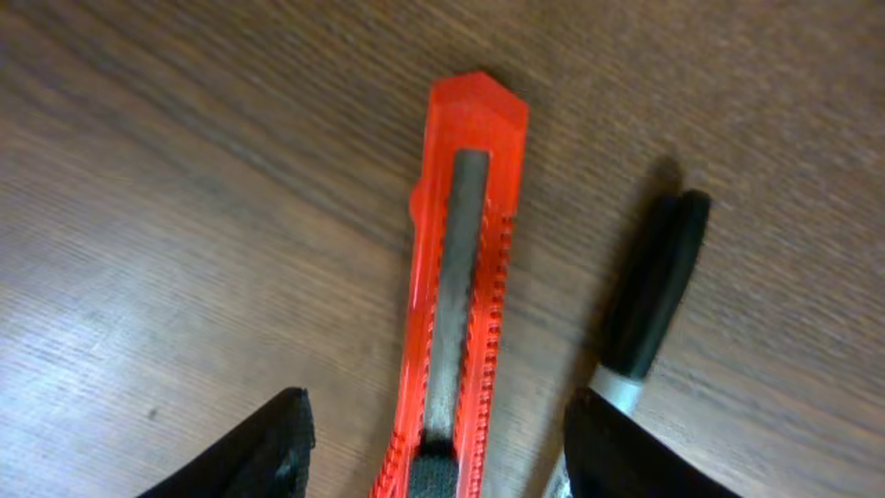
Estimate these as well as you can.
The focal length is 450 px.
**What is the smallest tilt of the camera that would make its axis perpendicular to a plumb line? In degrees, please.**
approx. 80 deg

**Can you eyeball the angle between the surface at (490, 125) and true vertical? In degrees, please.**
approx. 85 deg

